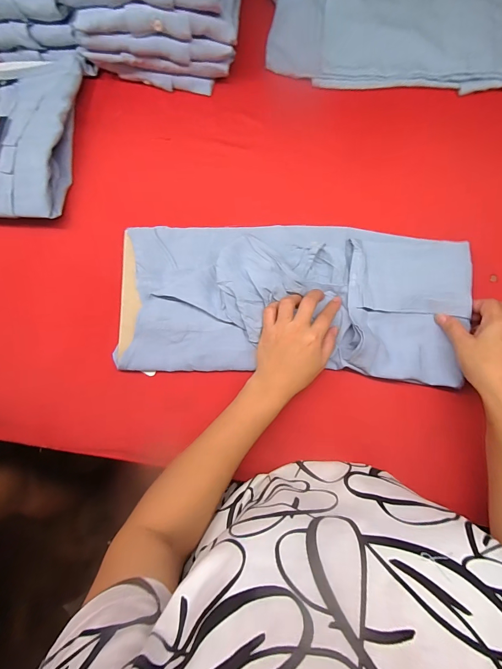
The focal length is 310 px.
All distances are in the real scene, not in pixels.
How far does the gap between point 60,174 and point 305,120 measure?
38.0 cm

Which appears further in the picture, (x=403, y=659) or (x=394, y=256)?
(x=394, y=256)

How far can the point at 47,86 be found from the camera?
46.1cm

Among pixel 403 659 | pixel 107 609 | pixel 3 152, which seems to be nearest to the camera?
pixel 403 659

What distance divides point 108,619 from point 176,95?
0.633 metres

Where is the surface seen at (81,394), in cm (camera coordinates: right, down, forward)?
(-26.2, 9.2, 48.2)

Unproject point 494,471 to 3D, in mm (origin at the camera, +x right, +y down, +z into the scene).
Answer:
(261, 148, 335)

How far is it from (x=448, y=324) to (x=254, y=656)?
381 millimetres

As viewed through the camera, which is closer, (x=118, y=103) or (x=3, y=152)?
(x=3, y=152)

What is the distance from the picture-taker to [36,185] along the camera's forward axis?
44.3 cm

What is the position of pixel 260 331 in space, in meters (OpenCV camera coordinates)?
(0.012, -0.004, 0.407)

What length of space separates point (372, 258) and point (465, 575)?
34.3 cm

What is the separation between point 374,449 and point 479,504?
125 mm

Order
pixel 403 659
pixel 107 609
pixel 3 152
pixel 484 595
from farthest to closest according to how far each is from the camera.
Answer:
pixel 3 152, pixel 107 609, pixel 484 595, pixel 403 659

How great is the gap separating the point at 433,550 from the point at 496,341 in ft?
0.776

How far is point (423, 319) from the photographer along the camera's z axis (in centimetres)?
40.6

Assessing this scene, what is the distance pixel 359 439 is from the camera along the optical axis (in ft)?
1.415

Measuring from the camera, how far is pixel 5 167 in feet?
1.447

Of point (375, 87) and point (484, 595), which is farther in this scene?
point (375, 87)

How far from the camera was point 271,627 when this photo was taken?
0.174m

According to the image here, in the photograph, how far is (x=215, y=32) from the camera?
1.337ft

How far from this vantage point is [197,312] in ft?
1.375

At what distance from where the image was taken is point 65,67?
0.473m
